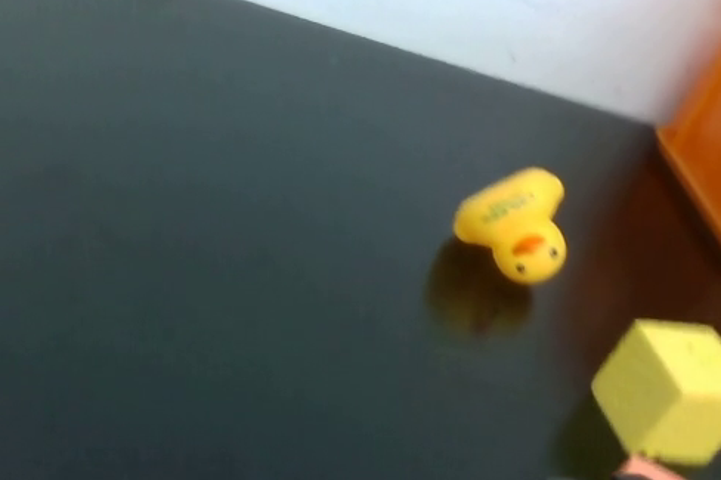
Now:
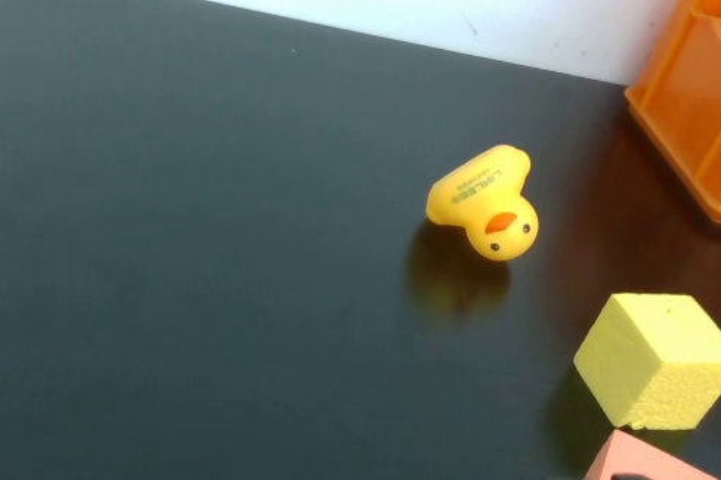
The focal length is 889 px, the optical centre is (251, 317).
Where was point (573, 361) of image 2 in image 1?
[591, 385]
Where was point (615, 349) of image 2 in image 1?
[634, 376]
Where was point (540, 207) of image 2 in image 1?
[568, 234]
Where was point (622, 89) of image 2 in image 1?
[654, 128]
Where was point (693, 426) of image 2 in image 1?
[707, 459]
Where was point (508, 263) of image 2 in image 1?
[532, 287]
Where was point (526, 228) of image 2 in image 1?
[553, 253]
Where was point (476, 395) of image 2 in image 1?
[493, 410]
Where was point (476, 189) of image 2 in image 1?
[508, 211]
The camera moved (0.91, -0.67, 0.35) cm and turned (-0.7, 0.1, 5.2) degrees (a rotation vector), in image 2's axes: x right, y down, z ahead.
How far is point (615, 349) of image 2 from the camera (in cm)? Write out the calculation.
Same point in image 1: (634, 376)
Lens distortion: small
With the camera's turn undone = (634, 376) rotated by (0.7, -0.1, -5.2) degrees = (635, 330)
Disparity in x = 635 - 615 = 20 px
Pixels from centre = 635 - 251 = 384 px
Depth = (focal length × move right - pixels from centre × move ahead) / disparity = (889 × 0.91 - 384 × 0.35) / 20 = (808.99 - 134.4) / 20 = 674.59 / 20 = 33.7 cm
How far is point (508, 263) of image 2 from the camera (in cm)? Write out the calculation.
Same point in image 1: (532, 287)
Lens distortion: small
With the camera's turn undone = (532, 287) rotated by (0.7, -0.1, -5.2) degrees = (526, 251)
Disparity in x = 526 - 508 = 18 px
Pixels from centre = 526 - 251 = 275 px
Depth = (focal length × move right - pixels from centre × move ahead) / disparity = (889 × 0.91 - 275 × 0.35) / 18 = (808.99 - 96.25) / 18 = 712.74 / 18 = 39.6 cm
